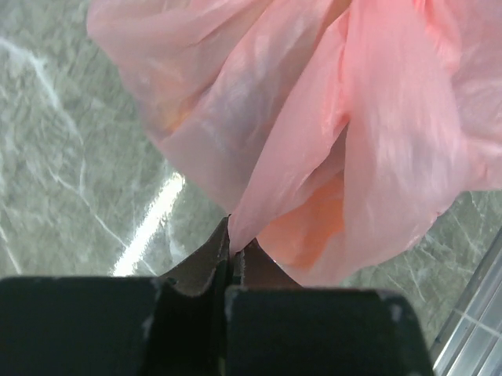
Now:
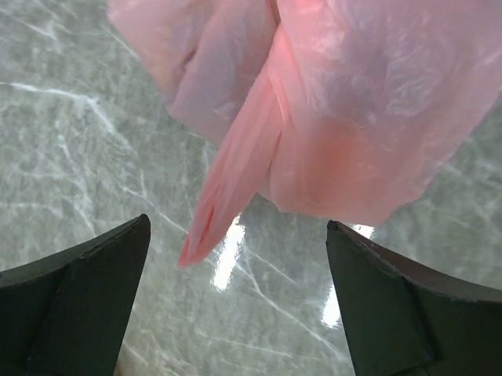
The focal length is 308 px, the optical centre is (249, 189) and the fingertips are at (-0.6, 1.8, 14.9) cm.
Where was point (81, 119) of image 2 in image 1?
[17, 79]
